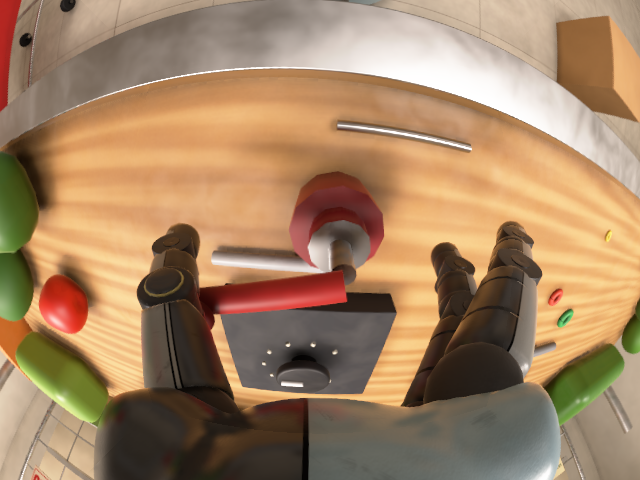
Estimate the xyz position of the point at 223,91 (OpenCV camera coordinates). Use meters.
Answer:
(-0.086, -0.132, 0.180)

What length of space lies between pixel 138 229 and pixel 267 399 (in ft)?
1.334

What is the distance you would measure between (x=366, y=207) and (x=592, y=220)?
436mm

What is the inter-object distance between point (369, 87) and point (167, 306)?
21.2 cm

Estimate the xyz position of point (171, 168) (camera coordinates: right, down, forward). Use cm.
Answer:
(-15.1, -7.3, 21.2)

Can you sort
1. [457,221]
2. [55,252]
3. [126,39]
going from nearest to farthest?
[126,39] → [457,221] → [55,252]

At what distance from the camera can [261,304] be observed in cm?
13.0

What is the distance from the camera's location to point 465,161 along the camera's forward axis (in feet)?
0.685

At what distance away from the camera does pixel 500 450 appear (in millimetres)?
20

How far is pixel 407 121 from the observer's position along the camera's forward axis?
194 mm

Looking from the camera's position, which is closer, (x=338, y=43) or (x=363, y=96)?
(x=338, y=43)

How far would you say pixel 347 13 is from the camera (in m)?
0.120

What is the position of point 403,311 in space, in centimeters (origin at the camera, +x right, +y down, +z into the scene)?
(11.0, 9.4, 30.2)

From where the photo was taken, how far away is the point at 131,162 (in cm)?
20.5

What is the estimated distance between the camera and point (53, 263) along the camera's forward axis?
275 millimetres

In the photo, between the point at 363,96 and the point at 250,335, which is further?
the point at 250,335

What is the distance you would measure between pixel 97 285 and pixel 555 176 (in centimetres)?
70.5

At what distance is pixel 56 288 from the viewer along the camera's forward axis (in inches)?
9.15

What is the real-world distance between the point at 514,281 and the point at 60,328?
21.42 inches

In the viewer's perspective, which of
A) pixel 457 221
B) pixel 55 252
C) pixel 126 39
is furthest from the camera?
pixel 55 252

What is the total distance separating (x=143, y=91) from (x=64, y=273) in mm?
398

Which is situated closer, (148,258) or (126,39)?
(126,39)

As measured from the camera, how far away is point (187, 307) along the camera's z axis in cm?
8.5
